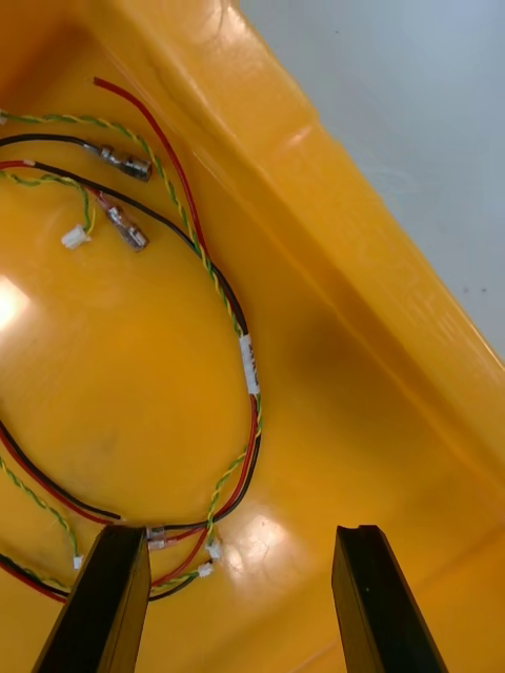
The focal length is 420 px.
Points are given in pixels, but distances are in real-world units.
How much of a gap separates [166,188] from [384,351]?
0.327 ft

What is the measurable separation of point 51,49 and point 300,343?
12.8 cm

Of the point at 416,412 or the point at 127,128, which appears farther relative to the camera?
the point at 416,412

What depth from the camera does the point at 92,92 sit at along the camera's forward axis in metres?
0.133

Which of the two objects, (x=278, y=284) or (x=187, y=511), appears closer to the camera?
(x=278, y=284)

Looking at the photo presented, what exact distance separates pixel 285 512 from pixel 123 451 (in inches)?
2.99

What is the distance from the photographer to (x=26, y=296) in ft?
0.494

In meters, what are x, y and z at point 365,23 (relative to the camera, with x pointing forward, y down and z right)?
(0.134, -0.102, 0.040)

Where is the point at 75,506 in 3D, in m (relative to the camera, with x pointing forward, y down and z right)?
(0.177, 0.073, -0.072)

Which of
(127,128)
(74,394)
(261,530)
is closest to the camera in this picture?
(127,128)

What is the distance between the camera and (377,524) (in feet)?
0.621

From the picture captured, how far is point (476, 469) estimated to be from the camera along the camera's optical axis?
18.0 cm

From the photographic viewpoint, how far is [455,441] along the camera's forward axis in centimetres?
17.4

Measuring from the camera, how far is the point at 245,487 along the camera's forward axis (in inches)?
6.91

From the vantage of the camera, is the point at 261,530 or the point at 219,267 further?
the point at 261,530

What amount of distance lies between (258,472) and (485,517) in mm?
110

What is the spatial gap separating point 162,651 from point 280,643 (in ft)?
0.193

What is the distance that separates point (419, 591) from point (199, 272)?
185mm

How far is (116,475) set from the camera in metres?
0.174

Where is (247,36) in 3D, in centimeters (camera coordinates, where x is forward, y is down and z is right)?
(7.6, -5.5, 0.1)

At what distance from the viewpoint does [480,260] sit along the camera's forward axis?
0.518 ft

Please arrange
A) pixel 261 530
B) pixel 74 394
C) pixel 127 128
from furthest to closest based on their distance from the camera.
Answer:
pixel 261 530 → pixel 74 394 → pixel 127 128

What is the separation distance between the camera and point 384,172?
0.482ft
